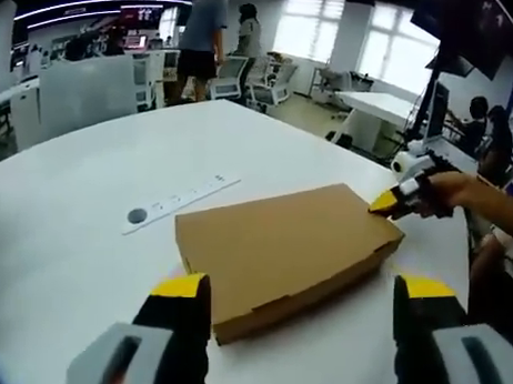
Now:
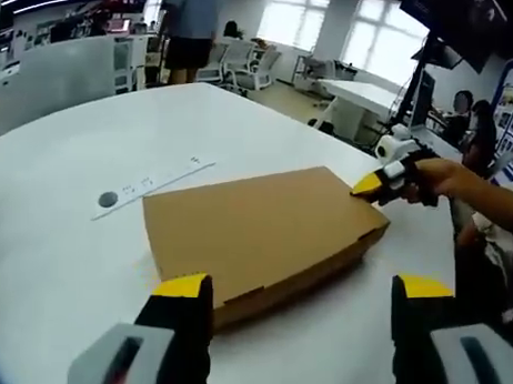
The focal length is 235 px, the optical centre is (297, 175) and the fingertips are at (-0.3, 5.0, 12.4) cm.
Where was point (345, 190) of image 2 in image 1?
[364, 207]
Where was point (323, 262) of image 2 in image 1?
[342, 273]
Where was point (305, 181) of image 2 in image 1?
[325, 199]
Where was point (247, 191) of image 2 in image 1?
[271, 209]
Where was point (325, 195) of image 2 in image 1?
[344, 212]
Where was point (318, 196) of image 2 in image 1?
[337, 214]
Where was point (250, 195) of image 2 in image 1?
[274, 214]
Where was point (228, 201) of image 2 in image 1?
[254, 219]
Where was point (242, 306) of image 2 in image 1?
[267, 314]
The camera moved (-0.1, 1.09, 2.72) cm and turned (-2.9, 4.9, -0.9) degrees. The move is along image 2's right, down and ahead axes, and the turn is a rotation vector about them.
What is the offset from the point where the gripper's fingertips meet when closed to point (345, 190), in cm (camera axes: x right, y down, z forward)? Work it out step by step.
In image 1: (364, 207)
Lens distortion: small
Corrected for the turn = (364, 207) rotated by (2.9, -4.9, 0.9) degrees = (342, 195)
Shift in y = 195 - 190 = 5 px, too small to triangulate
Depth by eye: about 36.4 cm
Right of the camera: about 7.7 cm
Down from the camera: about 2.3 cm
From the fingertips = (right, down, depth) - fingertips = (7.7, 2.3, 36.4) - (-0.3, 5.0, 12.4) = (8.0, -2.7, 24.0) cm
Would closing now pinch that exact spot? no
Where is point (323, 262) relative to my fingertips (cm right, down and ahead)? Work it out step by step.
In image 1: (342, 273)
Lens distortion: small
Corrected for the turn = (342, 273) rotated by (2.9, -4.9, 0.9) degrees = (319, 259)
Shift in x = 319 - 323 = -4 px, too small to triangulate
Depth by eye: about 24.3 cm
Right of the camera: about 2.9 cm
Down from the camera: about 9.5 cm
From the fingertips = (right, down, depth) - fingertips = (2.9, 9.5, 24.3) - (-0.3, 5.0, 12.4) = (3.2, 4.5, 11.9) cm
Would closing now pinch that exact spot? no
